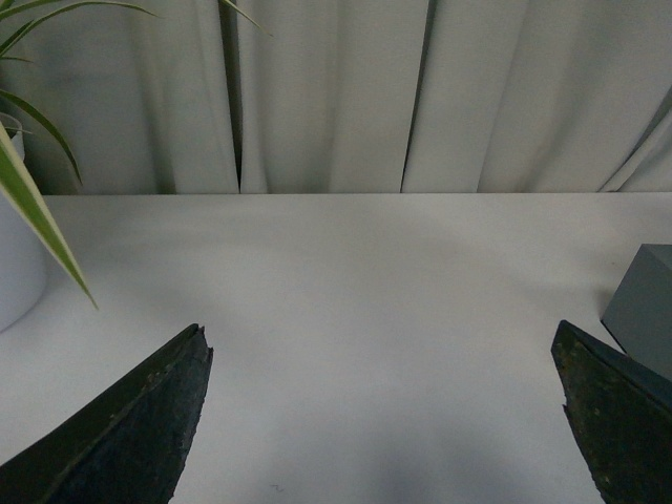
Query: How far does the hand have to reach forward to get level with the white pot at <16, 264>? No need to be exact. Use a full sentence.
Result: Measured along the approach axis, the fingertips are short of the white pot at <16, 264> by 197 mm.
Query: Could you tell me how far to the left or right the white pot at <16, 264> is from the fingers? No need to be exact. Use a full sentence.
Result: Measured left/right from the fingertips, the white pot at <16, 264> sits 257 mm left.
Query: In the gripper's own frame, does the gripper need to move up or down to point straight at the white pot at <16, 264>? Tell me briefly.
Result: It's down.
